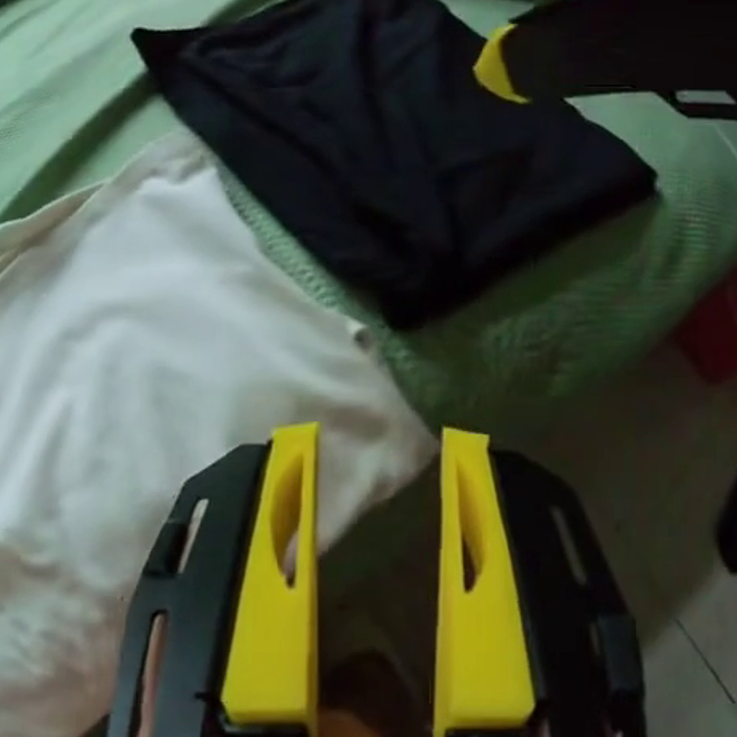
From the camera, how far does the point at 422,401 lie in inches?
9.89

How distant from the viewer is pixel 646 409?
0.802 m

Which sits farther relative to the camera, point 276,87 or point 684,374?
point 684,374

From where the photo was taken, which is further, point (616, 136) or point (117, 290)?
point (616, 136)

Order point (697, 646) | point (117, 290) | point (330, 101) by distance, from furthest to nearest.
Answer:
1. point (697, 646)
2. point (330, 101)
3. point (117, 290)

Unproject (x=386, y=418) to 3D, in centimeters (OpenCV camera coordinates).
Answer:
(1.0, 2.6, 23.3)

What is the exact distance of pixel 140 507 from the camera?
0.205 meters

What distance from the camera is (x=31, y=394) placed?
0.233 m

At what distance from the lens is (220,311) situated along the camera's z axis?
25.1 cm

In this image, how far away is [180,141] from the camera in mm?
310

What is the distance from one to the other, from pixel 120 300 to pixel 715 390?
3.584ft

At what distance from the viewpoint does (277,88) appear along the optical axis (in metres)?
0.323

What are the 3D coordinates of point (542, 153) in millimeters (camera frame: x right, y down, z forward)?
(128, -168, 313)

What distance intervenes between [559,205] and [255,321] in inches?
8.39

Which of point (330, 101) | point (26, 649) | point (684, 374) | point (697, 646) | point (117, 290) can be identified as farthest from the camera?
point (684, 374)

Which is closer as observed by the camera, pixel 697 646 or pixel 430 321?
pixel 430 321

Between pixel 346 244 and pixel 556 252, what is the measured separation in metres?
0.146

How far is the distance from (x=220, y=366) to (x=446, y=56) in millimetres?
343

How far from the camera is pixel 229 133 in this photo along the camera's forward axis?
312 millimetres

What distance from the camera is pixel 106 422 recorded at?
8.71 inches

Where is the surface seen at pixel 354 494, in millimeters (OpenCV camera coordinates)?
(-7, 62, 219)

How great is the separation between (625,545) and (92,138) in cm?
94.2

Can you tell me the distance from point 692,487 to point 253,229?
0.902m
